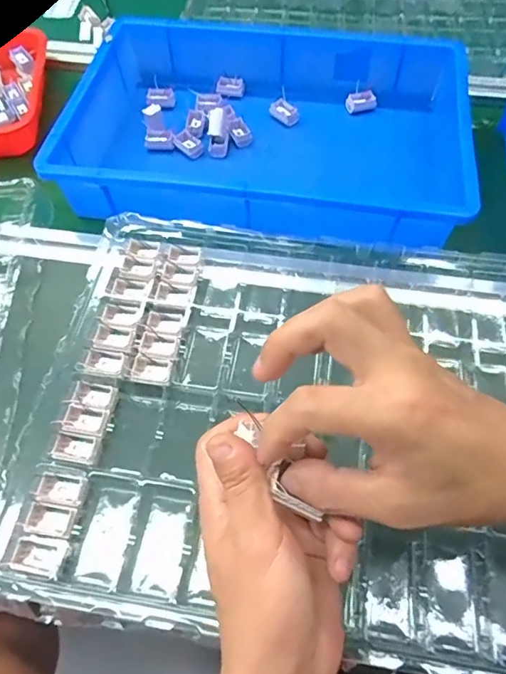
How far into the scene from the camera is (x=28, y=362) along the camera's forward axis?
453 mm

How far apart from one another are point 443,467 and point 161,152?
0.528 meters

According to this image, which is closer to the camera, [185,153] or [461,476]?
[461,476]

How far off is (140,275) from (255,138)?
25.5cm

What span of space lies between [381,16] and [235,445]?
0.757 meters

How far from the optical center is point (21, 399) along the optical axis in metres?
0.434

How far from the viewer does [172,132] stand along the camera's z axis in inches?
23.95

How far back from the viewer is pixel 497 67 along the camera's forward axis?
0.640 m

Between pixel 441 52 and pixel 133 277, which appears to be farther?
pixel 441 52

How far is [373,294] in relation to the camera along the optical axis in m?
0.237

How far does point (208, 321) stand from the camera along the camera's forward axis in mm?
465

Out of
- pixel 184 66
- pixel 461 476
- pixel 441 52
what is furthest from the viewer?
pixel 184 66

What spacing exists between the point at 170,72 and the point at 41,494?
0.563 metres

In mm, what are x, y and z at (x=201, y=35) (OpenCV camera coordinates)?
(-65, -386, 630)

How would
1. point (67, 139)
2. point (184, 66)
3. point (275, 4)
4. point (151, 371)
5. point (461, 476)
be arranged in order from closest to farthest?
point (461, 476)
point (151, 371)
point (67, 139)
point (184, 66)
point (275, 4)

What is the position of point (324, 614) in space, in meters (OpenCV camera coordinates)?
(0.036, 0.139, 0.248)

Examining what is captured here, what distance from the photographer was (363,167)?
61.4 centimetres

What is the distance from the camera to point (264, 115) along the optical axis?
64.3 centimetres

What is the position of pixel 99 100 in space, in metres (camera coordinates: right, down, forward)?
(-0.184, -0.284, 0.592)

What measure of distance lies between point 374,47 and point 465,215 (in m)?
0.296

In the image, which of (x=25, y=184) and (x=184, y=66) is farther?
(x=184, y=66)

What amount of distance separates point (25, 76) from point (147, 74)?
16.6 centimetres

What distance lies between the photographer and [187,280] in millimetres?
481
